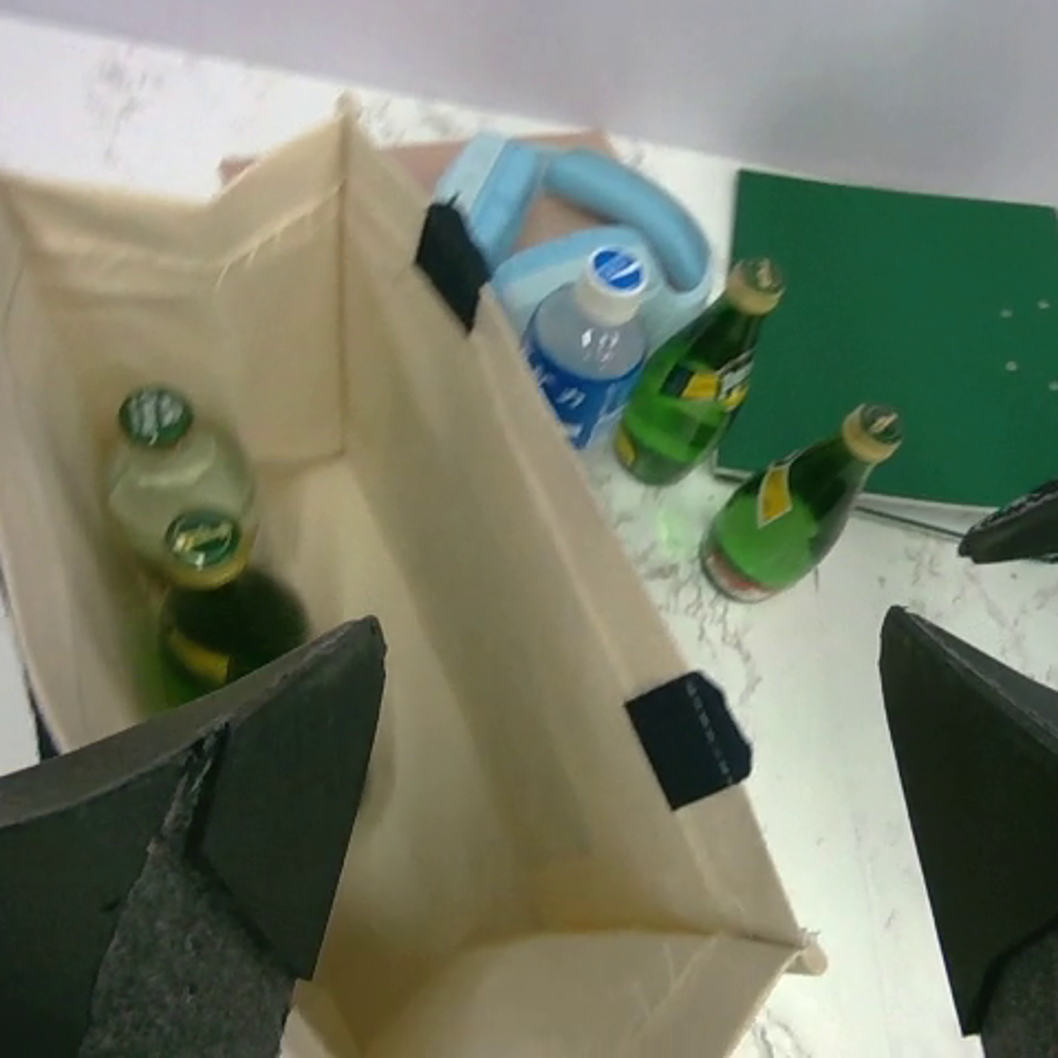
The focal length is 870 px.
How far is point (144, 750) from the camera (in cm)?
8.8
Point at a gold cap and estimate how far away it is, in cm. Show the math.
Pixel: (754, 281)
Edges: (726, 286), (783, 286)
Size in the image = 783 - 726 = 57 px
Real size ≈ 3.0 cm
Distance from the camera = focal length · real size / size in the image = 870 · 3.0 / 57 = 45.8 cm
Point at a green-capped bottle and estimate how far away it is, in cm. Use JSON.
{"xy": [232, 618], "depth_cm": 34.9}
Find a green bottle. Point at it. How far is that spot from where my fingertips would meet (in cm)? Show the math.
Where the fingertips would meet: at (628, 640), depth ≈ 14.9 cm
Green bottle: at (785, 516), depth ≈ 48.5 cm
Ahead = object depth - fingertip depth = 48.5 - 14.9 = 33.6 cm
Right of the fingertips ≈ 8.4 cm
Down from the fingertips ≈ -2.7 cm
Distance = √(ahead² + right² + down²) = √(33.6² + 8.4² + (-2.7)²) = 34.7 cm
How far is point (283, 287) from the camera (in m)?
0.352
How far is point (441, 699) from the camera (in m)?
0.492
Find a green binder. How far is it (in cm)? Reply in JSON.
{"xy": [926, 303], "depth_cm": 68.9}
